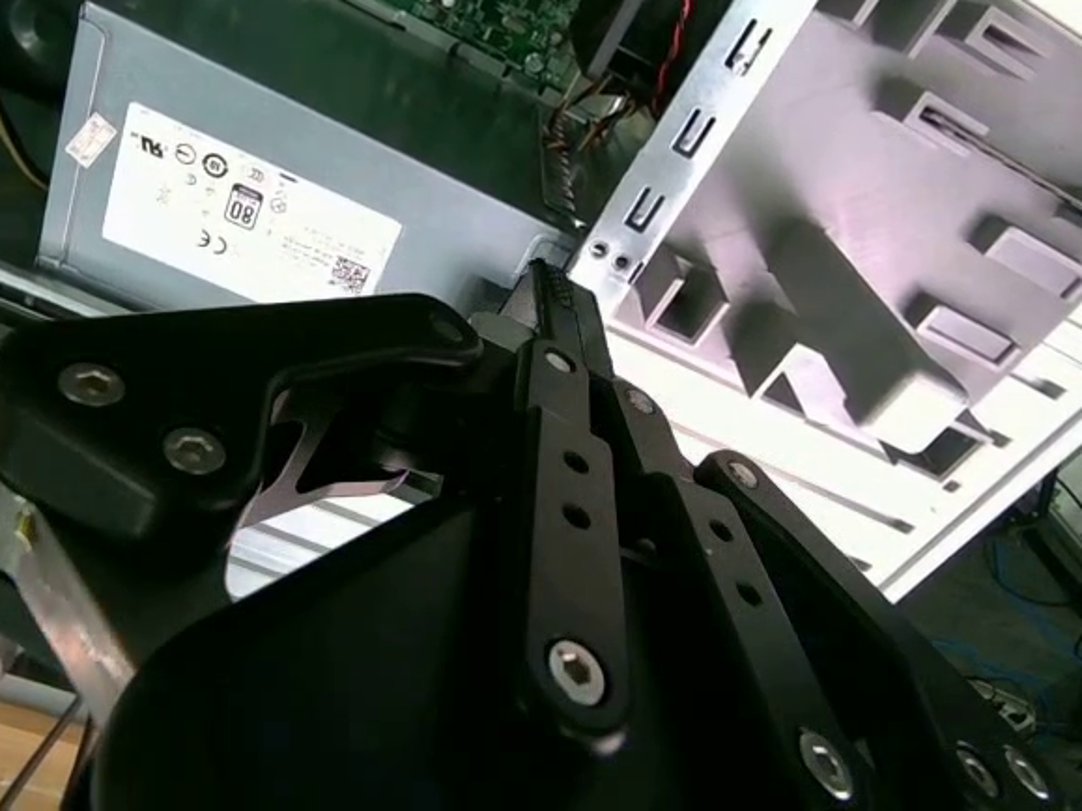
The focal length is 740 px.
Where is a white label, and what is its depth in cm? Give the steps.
Pixel: (197, 204)
Edges: (117, 169), (378, 281)
Size in pixels = √((378 - 117)² + (281 - 169)²) = 284 px
Actual size ≈ 7.7 cm
Distance from the camera = focal length · actual size / size in pixels = 740 · 7.7 / 284 = 20.1 cm
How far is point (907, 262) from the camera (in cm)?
36.7
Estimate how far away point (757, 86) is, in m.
0.169
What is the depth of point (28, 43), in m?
0.326
